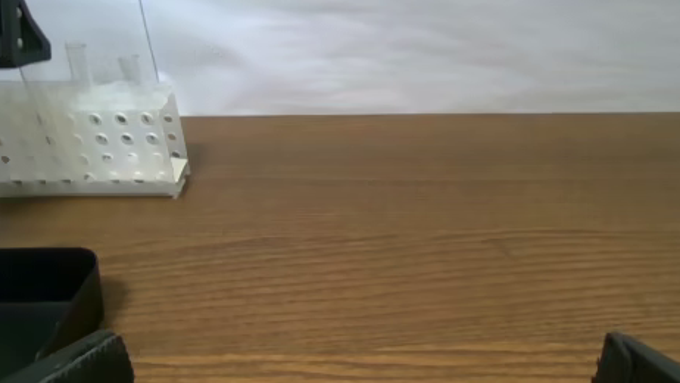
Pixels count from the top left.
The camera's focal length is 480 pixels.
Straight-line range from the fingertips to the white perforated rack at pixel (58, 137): 0.428 meters.
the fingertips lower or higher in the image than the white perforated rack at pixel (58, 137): Lower.
